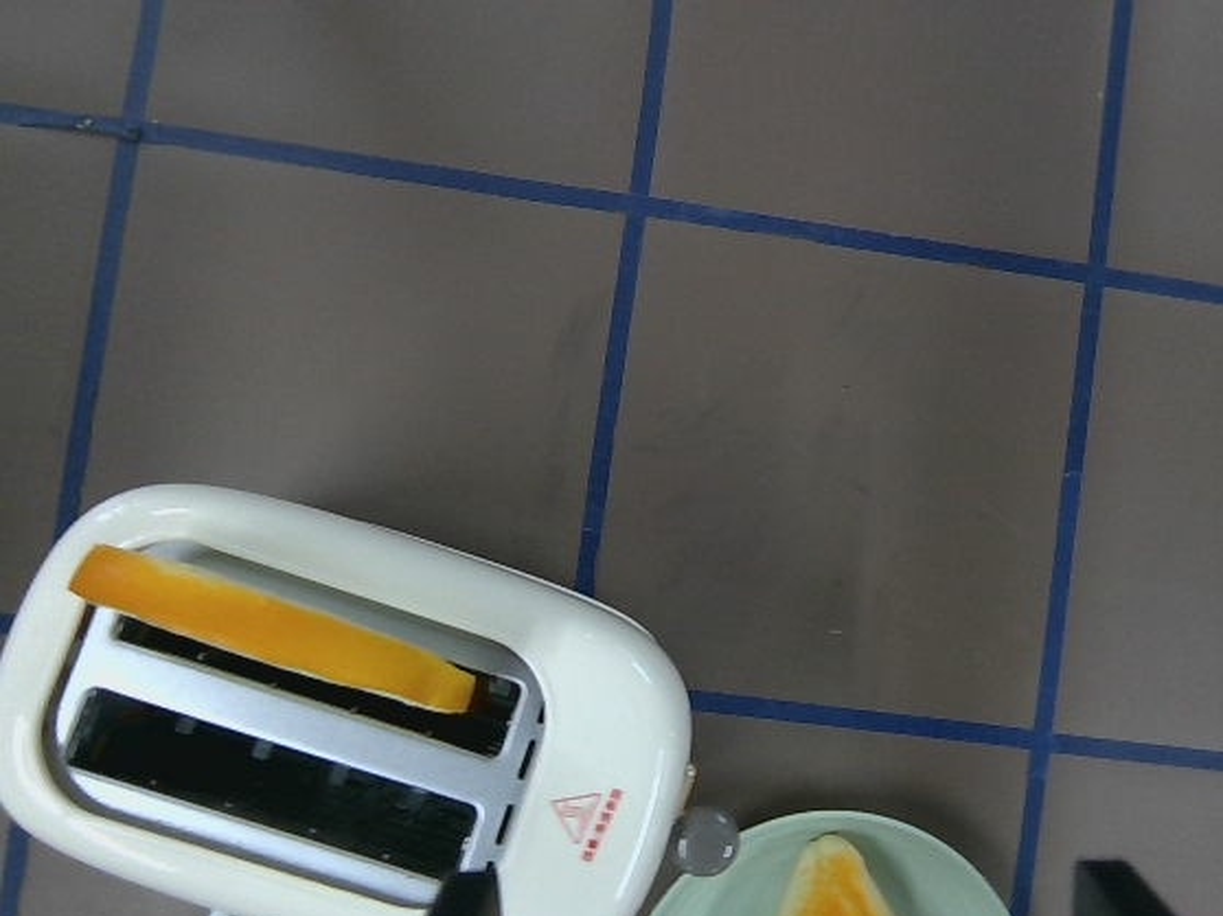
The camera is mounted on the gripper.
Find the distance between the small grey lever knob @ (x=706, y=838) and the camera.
That's 13.9 in.
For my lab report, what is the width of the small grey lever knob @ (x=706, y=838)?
I'd say 0.9 in.
